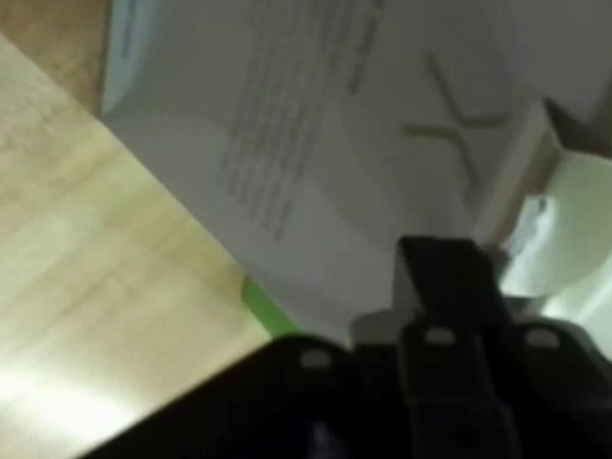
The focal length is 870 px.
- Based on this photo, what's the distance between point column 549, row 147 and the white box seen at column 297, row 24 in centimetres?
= 6.9
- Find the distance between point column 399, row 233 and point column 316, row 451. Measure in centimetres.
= 7.0
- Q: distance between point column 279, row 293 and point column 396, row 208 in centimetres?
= 5.5
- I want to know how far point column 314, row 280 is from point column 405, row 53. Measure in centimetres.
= 6.5
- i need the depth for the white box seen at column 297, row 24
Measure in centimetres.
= 18.6
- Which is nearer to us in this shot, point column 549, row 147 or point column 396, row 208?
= point column 549, row 147
